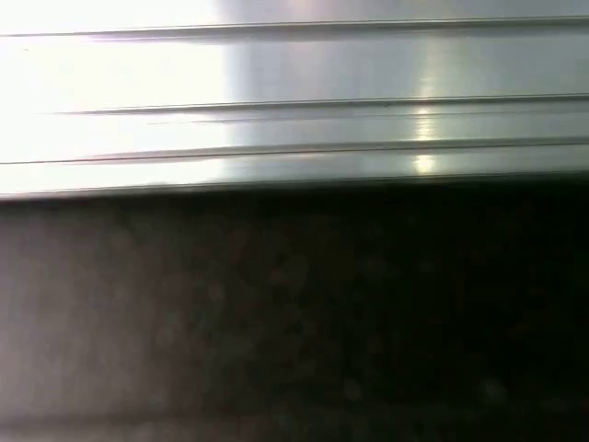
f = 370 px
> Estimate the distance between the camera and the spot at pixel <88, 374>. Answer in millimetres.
162mm
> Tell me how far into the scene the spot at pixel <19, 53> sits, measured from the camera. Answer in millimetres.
183mm
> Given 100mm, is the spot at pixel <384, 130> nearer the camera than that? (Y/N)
N
